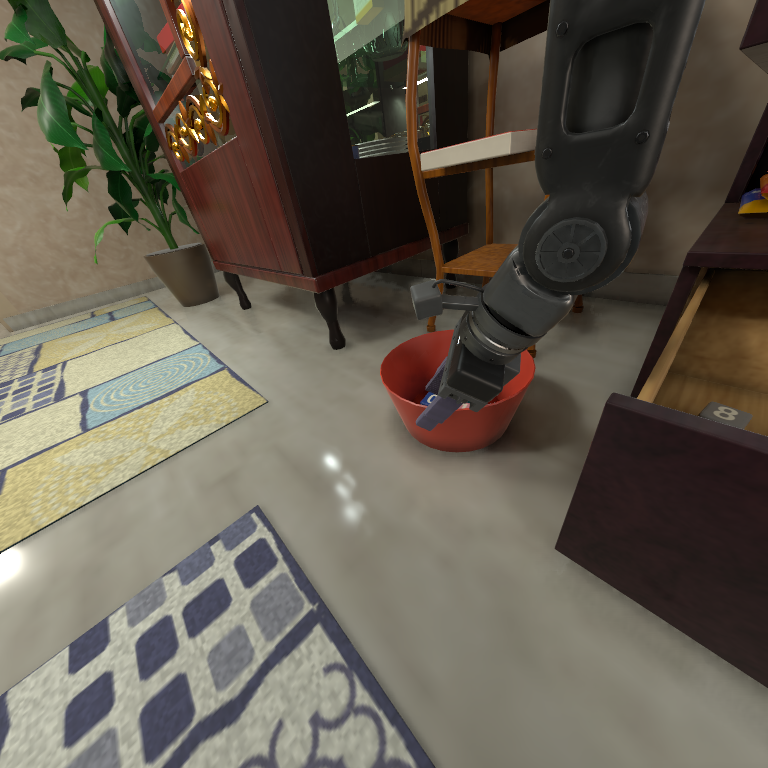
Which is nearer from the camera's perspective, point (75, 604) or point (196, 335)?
point (75, 604)

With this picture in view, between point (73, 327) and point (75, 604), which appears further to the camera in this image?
point (73, 327)

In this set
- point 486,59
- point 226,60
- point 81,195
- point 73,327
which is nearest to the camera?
point 226,60

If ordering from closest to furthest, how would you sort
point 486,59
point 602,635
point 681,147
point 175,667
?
point 602,635
point 175,667
point 681,147
point 486,59

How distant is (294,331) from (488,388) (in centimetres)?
92.1

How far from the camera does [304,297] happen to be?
1.402 meters

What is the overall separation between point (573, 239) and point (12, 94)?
277.2 centimetres

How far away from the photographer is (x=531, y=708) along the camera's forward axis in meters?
0.259

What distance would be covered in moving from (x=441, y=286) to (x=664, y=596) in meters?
0.729

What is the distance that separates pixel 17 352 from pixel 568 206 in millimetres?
2172

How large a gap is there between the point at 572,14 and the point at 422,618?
468 mm

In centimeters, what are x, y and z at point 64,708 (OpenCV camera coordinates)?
(-33.0, 33.5, 30.3)

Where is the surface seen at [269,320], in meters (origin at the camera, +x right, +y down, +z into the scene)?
(-0.471, -0.261, 1.208)

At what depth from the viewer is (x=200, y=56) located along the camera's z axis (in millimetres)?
618

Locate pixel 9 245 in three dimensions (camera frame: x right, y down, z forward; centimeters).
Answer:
(-209.0, -77.3, 163.8)

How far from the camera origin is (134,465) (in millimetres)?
595

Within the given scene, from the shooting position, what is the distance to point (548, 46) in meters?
0.145

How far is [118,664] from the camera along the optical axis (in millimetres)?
327

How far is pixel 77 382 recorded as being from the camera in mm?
978

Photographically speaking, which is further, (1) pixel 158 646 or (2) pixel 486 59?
(2) pixel 486 59

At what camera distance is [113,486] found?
21.85 inches

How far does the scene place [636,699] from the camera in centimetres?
25.4

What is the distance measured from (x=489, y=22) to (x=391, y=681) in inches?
46.86
